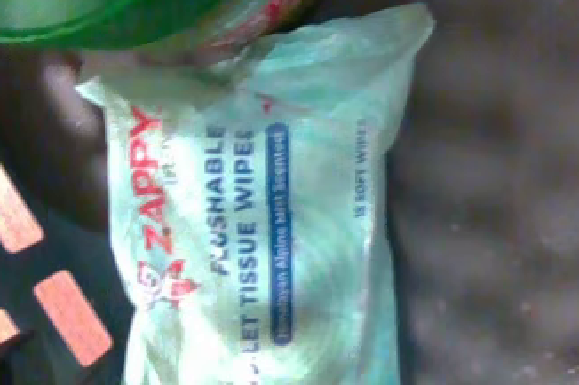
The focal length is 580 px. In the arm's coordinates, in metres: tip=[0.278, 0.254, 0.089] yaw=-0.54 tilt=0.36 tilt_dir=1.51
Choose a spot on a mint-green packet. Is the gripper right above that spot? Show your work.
Mint-green packet: pixel (251, 139)
Going straight down, the gripper lands at: (355, 286)
Error right in the image ≈ -0.020 m
Error up in the image ≈ 0.033 m
Image right, in the arm's axes = (cos(yaw), sin(yaw)) = (cos(-0.54), sin(-0.54)) = (0.858, -0.514)
Image up, in the arm's axes = (-sin(yaw), cos(yaw)) = (0.514, 0.858)
Move = error right × image right + error up × image up = -0.020 × (0.858, -0.514) + 0.033 × (0.514, 0.858) = (0.000, 0.039) m
Goal = tip + move = (0.278, 0.254) + (0.000, 0.039) = (0.278, 0.293) m
Distance to move = √(0.000² + 0.039²) = 0.039 m
Lined up (within 0.02 m)? 0.039 ≥ 0.02, so no
